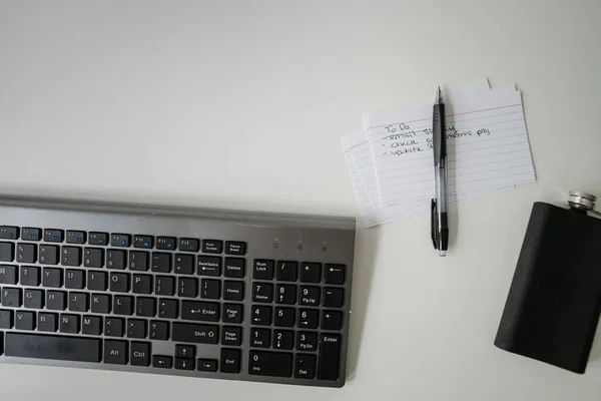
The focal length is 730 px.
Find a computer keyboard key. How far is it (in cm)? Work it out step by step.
Pixel: (52, 347)
Opposite edges: (4, 343), (100, 350)
Size in the image = sqrt((100 - 4)**2 + (350 - 343)**2) = 96 px
Physical size ~ 8.2 cm
Distance = focal length * physical size / size in the image = 730 * 8.2 / 96 = 62.4 cm
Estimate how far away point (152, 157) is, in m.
0.631
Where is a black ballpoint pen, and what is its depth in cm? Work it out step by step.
Pixel: (439, 178)
Opposite edges: (439, 86), (441, 255)
Size in the image = sqrt((441 - 439)**2 + (255 - 86)**2) = 169 px
Physical size ~ 14.2 cm
Distance = focal length * physical size / size in the image = 730 * 14.2 / 169 = 61.3 cm
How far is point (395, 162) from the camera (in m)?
0.629
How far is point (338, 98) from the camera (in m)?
0.622
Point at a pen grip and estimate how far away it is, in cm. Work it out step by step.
Pixel: (439, 132)
Opposite edges: (439, 103), (439, 161)
Size in the image = 161 - 103 = 58 px
Physical size ~ 4.9 cm
Distance = focal length * physical size / size in the image = 730 * 4.9 / 58 = 61.7 cm
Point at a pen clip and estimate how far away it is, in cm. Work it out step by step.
Pixel: (434, 224)
Opposite edges: (433, 198), (435, 249)
Size in the image = sqrt((435 - 433)**2 + (249 - 198)**2) = 51 px
Physical size ~ 4.3 cm
Distance = focal length * physical size / size in the image = 730 * 4.3 / 51 = 61.5 cm
